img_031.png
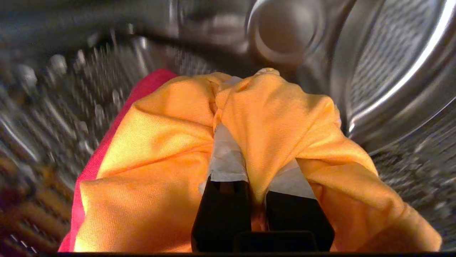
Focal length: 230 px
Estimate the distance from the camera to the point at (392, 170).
0.344m
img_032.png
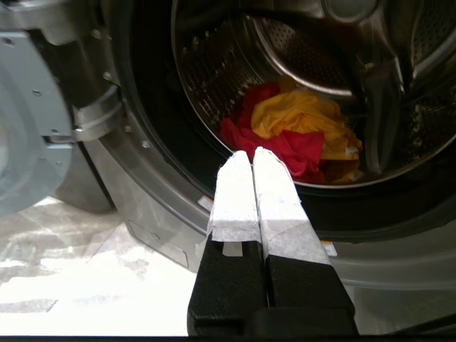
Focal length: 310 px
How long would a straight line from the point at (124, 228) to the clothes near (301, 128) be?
0.562m
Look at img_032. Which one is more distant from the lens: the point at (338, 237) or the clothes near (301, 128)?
the clothes near (301, 128)
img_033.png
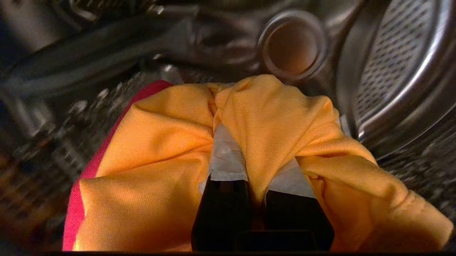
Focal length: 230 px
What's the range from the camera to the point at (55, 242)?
0.210m
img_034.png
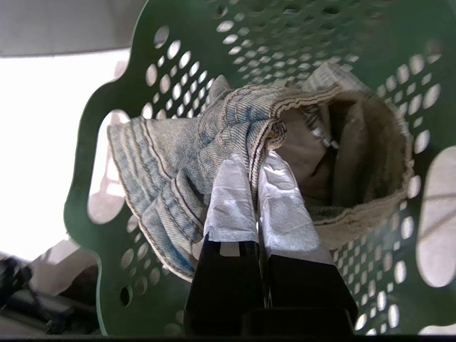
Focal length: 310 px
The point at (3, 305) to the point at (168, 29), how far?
0.418m
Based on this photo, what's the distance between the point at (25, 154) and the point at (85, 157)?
0.490m
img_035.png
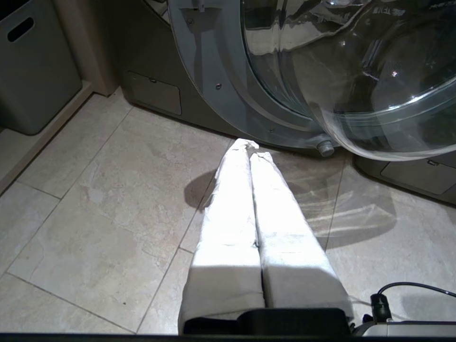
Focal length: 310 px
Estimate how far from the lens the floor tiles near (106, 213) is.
0.772m
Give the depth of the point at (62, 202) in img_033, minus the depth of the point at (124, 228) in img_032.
-0.622m
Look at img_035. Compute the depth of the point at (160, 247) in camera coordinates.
0.735m
